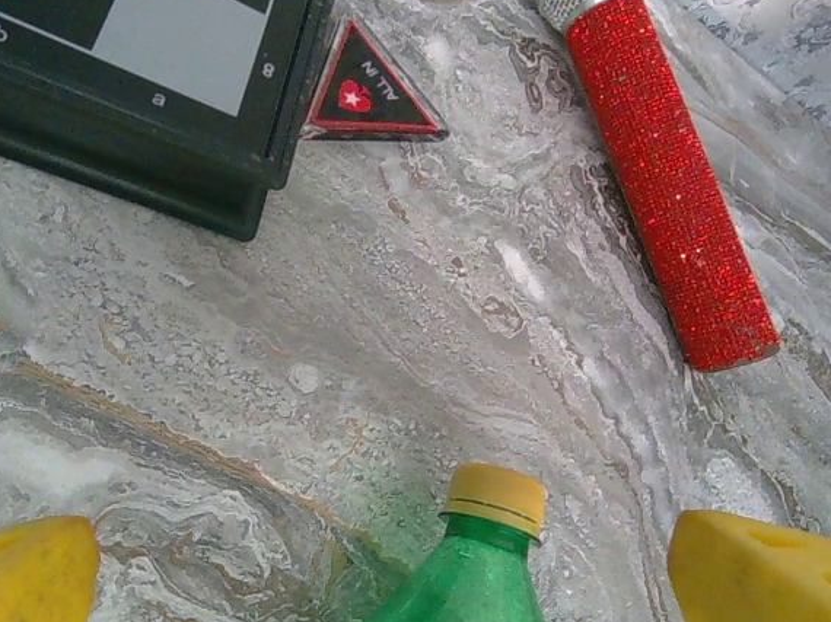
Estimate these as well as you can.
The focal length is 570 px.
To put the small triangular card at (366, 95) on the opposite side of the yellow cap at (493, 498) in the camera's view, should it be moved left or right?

Right.

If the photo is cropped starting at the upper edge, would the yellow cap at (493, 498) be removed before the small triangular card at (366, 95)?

No.

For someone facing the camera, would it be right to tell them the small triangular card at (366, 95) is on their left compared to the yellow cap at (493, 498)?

No.

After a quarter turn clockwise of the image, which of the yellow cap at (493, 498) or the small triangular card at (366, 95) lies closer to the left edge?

The yellow cap.

